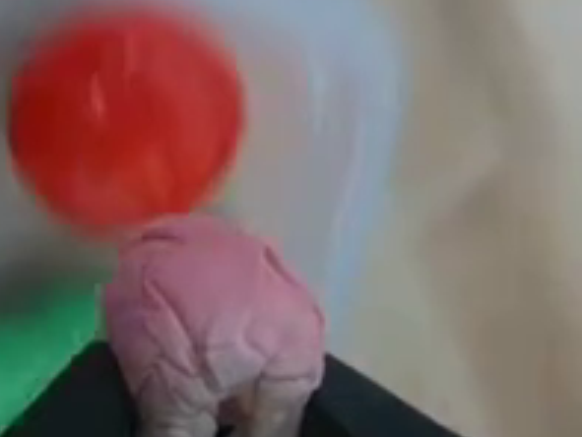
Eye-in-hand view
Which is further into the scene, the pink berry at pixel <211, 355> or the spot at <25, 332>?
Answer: spot at <25, 332>
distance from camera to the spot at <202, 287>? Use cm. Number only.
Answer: 9.5
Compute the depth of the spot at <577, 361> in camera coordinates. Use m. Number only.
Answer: 0.345
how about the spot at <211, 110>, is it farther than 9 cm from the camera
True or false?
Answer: true
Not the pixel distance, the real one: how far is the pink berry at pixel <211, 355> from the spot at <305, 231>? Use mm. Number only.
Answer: 192
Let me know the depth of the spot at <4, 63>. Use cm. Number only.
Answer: 23.1
